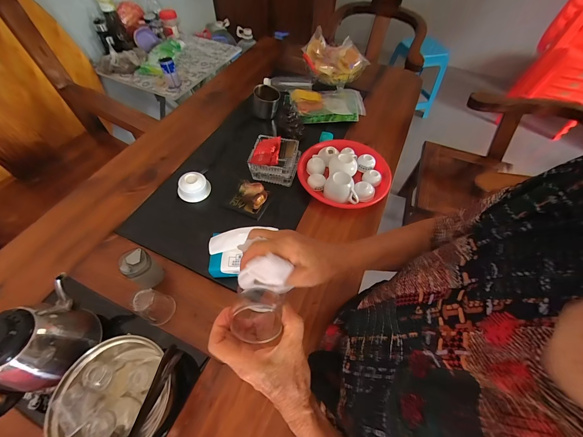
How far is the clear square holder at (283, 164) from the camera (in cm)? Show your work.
Opposite edges: (248, 158), (297, 167)
Actual span: about 13.8 cm
Span in the image = sqrt((297 - 248)^2 + (167 - 158)^2) = 50 px
Focal length: about 250 px
Distance = focal length * actual span / span in the image = 250 * 13.8 / 50 = 69.0 cm
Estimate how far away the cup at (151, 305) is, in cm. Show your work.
Opposite edges: (135, 294), (171, 318)
Actual span: about 8.3 cm
Span in the image = sqrt((171 - 135)^2 + (318 - 294)^2) = 43 px
Distance = focal length * actual span / span in the image = 250 * 8.3 / 43 = 48.3 cm
